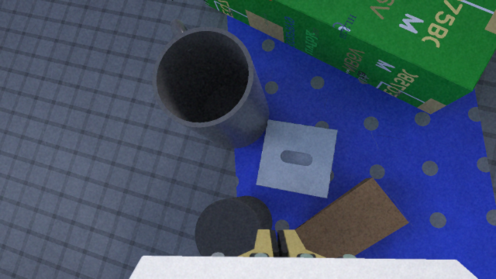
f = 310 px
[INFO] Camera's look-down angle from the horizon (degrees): 78°
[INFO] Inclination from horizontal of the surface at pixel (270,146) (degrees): 0°
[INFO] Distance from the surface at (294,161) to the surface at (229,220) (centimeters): 9.9 cm
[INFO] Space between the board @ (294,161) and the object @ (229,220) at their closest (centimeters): 1.2 cm
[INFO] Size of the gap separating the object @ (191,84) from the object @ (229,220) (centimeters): 4.5 cm
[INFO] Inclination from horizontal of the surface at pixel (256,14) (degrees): 90°
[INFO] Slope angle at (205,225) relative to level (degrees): 0°
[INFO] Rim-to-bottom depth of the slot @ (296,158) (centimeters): 0.9 cm
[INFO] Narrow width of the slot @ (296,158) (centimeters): 1.1 cm
